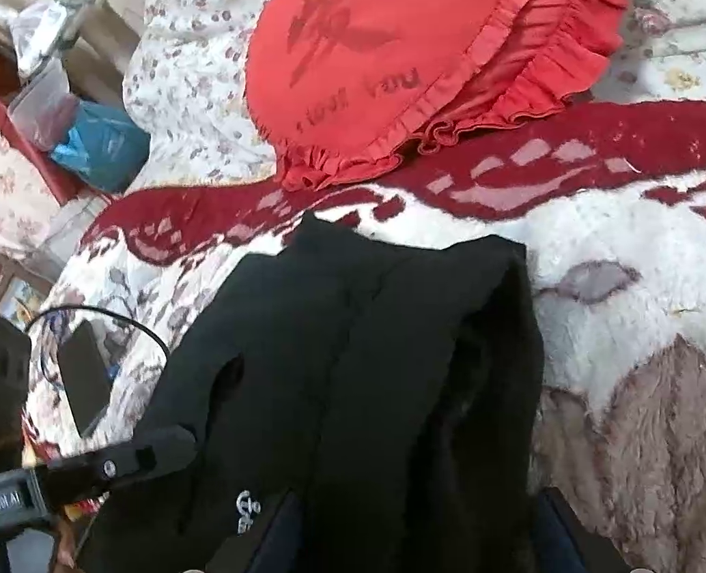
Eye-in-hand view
> Which is closer to where the photo was taken from, the spot at pixel (482, 225) or the red frilled heart cushion near (406, 33)?
spot at pixel (482, 225)
> In this image, is the spot at pixel (177, 282) over 20 cm away from the camera? Reply YES or NO.
YES.
> Figure out the depth difference between the spot at pixel (591, 188) and the closer spot at pixel (437, 506)
Use centimetres. Digits only.
6.9
> distance from camera to the spot at pixel (602, 121) in centimetres? Digits only.
20.9
> Report the depth value at the spot at pixel (631, 311). Use centimetres. Digits only.
12.0
